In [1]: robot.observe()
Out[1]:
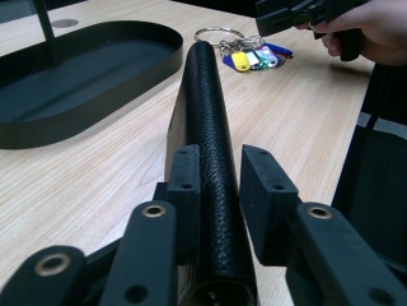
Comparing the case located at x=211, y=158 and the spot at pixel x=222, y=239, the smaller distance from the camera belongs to the spot at pixel x=222, y=239.
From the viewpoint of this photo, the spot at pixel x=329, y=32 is 340 millimetres away.
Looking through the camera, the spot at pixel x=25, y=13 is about 1575 millimetres away.
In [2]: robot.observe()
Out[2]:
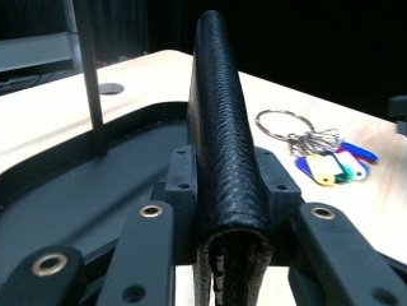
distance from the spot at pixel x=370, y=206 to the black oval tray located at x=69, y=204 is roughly 308 millimetres
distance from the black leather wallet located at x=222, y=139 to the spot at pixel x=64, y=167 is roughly 251 millimetres
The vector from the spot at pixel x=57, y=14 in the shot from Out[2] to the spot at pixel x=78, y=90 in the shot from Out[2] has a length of 1613 millimetres.
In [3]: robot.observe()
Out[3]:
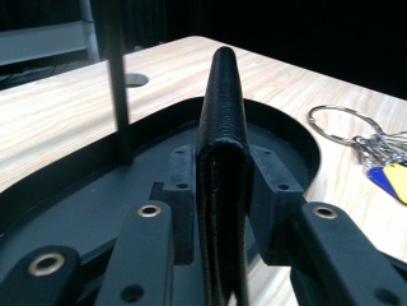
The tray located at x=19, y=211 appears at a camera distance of 193 millimetres.
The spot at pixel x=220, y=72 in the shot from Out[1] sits 386 millimetres from the camera.
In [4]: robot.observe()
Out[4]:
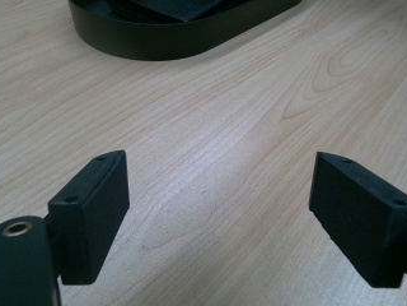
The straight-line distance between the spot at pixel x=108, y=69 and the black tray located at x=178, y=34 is 62 millimetres.
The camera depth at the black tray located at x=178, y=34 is 217 millimetres.
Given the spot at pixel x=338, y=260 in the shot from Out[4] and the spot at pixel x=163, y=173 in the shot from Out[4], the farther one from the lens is the spot at pixel x=163, y=173 in the shot from Out[4].
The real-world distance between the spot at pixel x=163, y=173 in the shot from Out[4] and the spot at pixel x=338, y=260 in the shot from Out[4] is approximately 100 millimetres.
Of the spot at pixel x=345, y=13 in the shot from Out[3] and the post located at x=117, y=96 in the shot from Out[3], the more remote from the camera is the spot at pixel x=345, y=13 in the shot from Out[3].
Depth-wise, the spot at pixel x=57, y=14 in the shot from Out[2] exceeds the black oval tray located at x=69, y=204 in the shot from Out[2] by 1426 millimetres.
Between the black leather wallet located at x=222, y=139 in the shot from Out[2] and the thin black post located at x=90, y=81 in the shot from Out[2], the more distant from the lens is the thin black post.
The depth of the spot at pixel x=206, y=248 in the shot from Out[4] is 134 millimetres.
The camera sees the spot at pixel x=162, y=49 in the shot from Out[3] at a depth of 512 millimetres.
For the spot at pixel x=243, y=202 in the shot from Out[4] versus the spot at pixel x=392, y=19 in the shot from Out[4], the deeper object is the spot at pixel x=392, y=19 in the shot from Out[4].
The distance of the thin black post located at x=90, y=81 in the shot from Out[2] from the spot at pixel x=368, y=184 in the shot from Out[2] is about 325 millimetres.
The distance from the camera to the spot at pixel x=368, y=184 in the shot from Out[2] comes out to 328 millimetres.
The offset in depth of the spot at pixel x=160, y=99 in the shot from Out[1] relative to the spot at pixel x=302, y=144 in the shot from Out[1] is 46 millimetres.
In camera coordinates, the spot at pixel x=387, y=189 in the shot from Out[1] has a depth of 277 millimetres.
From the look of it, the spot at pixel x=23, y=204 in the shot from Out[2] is 247 millimetres from the camera.
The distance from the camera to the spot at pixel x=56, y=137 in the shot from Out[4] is 169 millimetres.
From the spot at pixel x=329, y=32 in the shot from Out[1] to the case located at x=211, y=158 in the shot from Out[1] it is 304 millimetres.
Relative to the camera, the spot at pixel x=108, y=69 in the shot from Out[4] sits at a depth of 216 millimetres.
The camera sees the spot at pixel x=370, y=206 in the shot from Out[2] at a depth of 300 millimetres.
